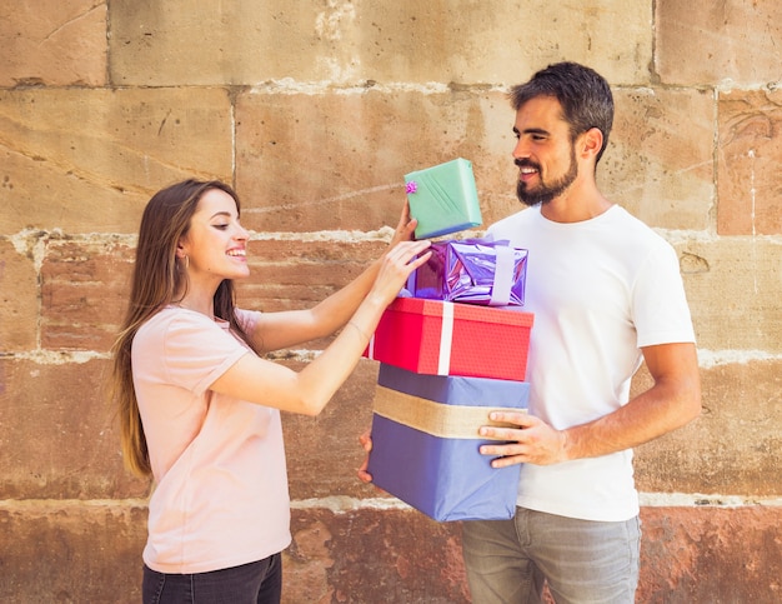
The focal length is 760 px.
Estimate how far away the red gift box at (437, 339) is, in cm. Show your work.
Endpoints: (375, 331), (529, 347)
Actual span ≈ 35.5 cm
Span in the image = √((529 − 375)² + (347 − 331)²) = 155 px
Distance = focal length × actual span ÷ span in the image = 760 × 35.5 ÷ 155 = 174.1 cm
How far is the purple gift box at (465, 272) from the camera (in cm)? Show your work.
Endpoints: (407, 279), (525, 289)
Actual span ≈ 27.2 cm
Span in the image = √((525 − 407)² + (289 − 279)²) = 118 px
Distance = focal length × actual span ÷ span in the image = 760 × 27.2 ÷ 118 = 175.2 cm
